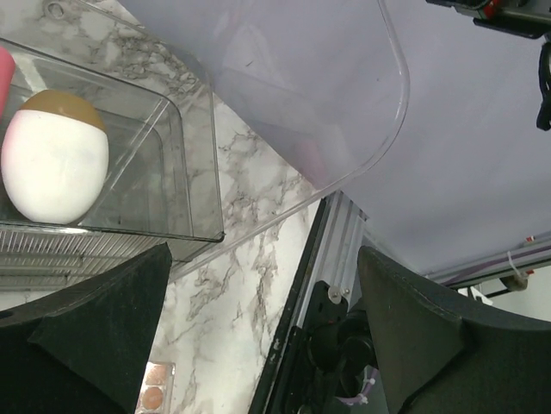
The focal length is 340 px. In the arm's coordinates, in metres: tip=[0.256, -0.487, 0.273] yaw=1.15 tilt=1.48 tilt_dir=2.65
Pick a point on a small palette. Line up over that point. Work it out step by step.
Small palette: pixel (156, 392)
Going straight down, the gripper lands at: (104, 346)
Gap right in the picture ≈ 0.054 m
Gap up in the picture ≈ -0.036 m
Picture right, in the arm's axes = (cos(yaw), sin(yaw)) = (cos(1.15), sin(1.15)) = (0.408, 0.913)
Picture up, in the arm's axes = (-sin(yaw), cos(yaw)) = (-0.913, 0.408)
Move = gap right × picture right + gap up × picture up = 0.054 × (0.408, 0.913) + (-0.036) × (-0.913, 0.408) = (0.055, 0.035) m
Target = tip + move = (0.256, -0.487) + (0.055, 0.035) = (0.311, -0.452) m
Distance to move = √(0.055² + 0.035²) = 0.065 m
Lined up to begin with (within 0.02 m)? 0.065 ≥ 0.02, so no
